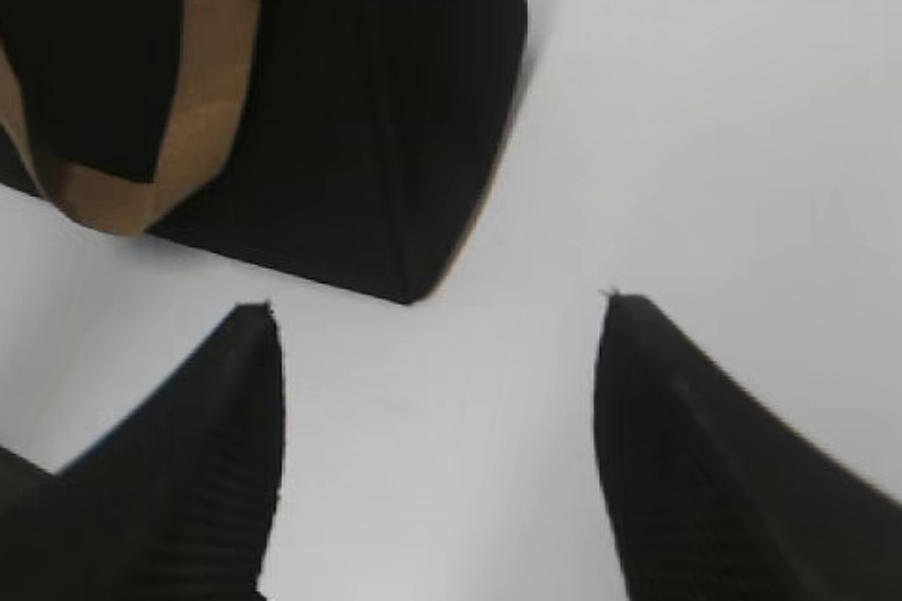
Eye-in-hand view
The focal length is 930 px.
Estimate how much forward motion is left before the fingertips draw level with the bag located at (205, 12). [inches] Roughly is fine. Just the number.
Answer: 8
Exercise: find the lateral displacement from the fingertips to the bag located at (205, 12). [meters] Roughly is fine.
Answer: left 0.08
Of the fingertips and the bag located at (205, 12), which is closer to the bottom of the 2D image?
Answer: the fingertips
